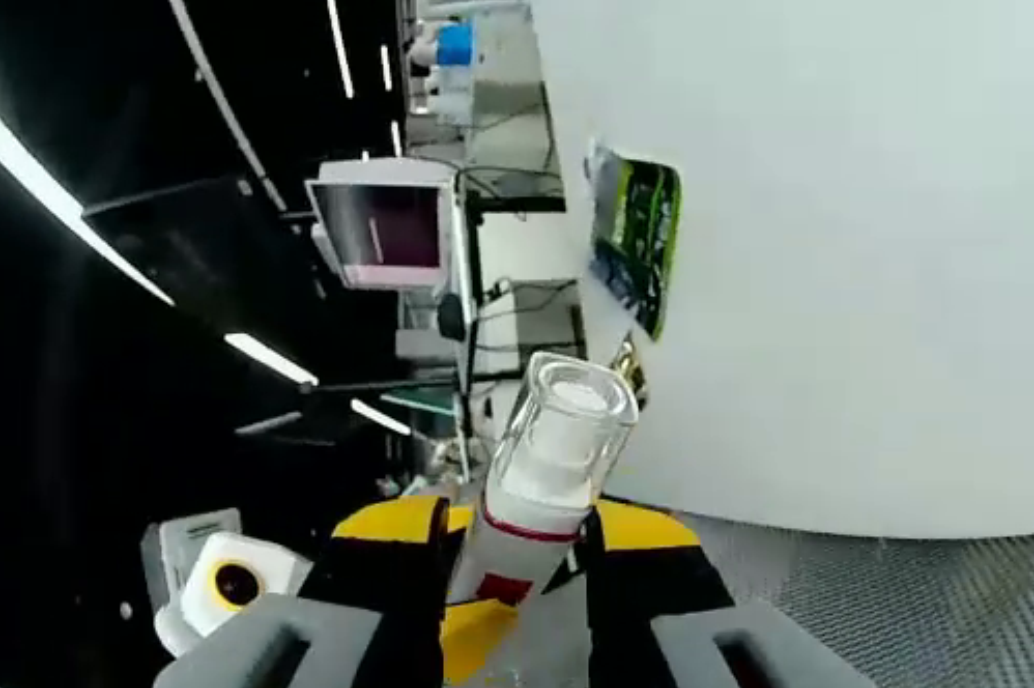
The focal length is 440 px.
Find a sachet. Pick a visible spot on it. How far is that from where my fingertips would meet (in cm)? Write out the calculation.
Where the fingertips would meet: at (548, 481), depth ≈ 12.8 cm
Sachet: at (637, 233), depth ≈ 29.8 cm
Ahead = object depth - fingertip depth = 29.8 - 12.8 = 17.0 cm
Right of the fingertips ≈ 7.7 cm
Down from the fingertips ≈ -10.4 cm
Total distance = √(ahead² + right² + down²) = √(17.0² + 7.7² + (-10.4)²) = 21.4 cm
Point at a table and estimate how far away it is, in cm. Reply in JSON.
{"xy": [879, 177], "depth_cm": 9.7}
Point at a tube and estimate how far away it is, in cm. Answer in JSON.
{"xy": [541, 477], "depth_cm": 9.4}
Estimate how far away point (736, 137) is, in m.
0.176
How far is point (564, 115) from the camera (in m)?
0.483
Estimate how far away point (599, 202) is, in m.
0.373
